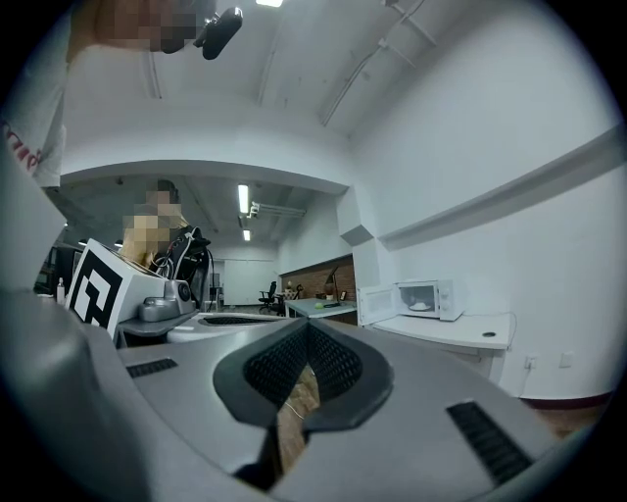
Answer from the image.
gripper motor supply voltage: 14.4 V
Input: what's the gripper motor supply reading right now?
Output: 14.4 V
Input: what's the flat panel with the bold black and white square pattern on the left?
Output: It's a fiducial marker, like an ArUco tag.
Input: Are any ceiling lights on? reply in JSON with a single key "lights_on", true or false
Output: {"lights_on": true}
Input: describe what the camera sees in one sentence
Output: A fisheye view past grey gripper jaws into a white-walled room with desks, an office chair, a white appliance with its door open on a table, and a pixelated figure on the left.
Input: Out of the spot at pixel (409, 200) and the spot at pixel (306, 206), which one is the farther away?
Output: spot at pixel (306, 206)
